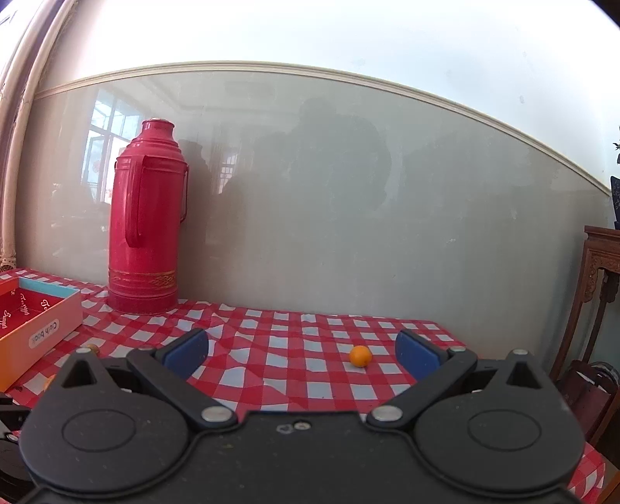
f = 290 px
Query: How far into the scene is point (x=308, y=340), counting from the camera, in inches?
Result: approx. 18.4 in
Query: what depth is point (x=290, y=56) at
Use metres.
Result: approx. 0.551 m
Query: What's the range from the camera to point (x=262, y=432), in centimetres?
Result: approx. 5.1 cm
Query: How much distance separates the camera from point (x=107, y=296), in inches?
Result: approx. 19.5 in
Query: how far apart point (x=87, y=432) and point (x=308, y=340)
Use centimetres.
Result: approx. 44.2 cm
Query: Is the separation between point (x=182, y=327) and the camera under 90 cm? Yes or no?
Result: yes
